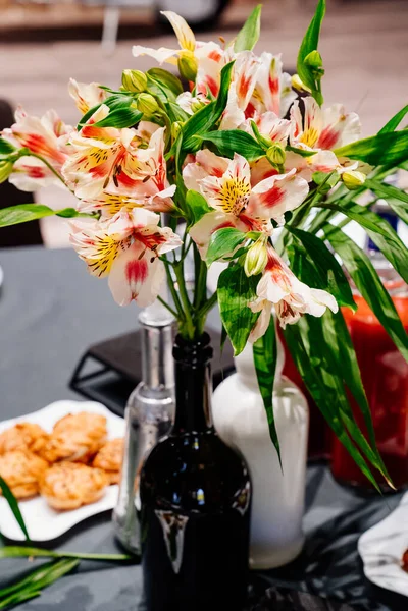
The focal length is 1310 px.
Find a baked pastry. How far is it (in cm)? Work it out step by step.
Location: (75, 438)
Edges: (42, 456), (105, 422)
Apparent size = sqrt((105 - 42)**2 + (456 - 422)**2) = 72 px
Physical size ~ 6.9 cm
Depth = focal length * physical size / apparent size = 1310 * 6.9 / 72 = 125.5 cm
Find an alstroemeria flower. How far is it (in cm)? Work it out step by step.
Location: (239, 196)
Edges: (187, 187), (302, 201)
Apparent size = sqrt((302 - 187)**2 + (201 - 187)**2) = 116 px
Physical size ~ 7.8 cm
Depth = focal length * physical size / apparent size = 1310 * 7.8 / 116 = 88.1 cm
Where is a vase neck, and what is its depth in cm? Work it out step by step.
Location: (193, 385)
Edges: (192, 431), (193, 341)
Apparent size = sqrt((193 - 192)**2 + (431 - 341)**2) = 90 px
Physical size ~ 7.0 cm
Depth = focal length * physical size / apparent size = 1310 * 7.0 / 90 = 101.9 cm
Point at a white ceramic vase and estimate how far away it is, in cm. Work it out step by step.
Location: (263, 456)
Edges: (249, 344), (284, 562)
Apparent size = sqrt((284 - 249)**2 + (562 - 344)**2) = 221 px
Physical size ~ 18.7 cm
Depth = focal length * physical size / apparent size = 1310 * 18.7 / 221 = 110.8 cm
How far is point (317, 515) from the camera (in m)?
1.199
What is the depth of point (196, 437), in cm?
103.8
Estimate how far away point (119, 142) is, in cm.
88.9
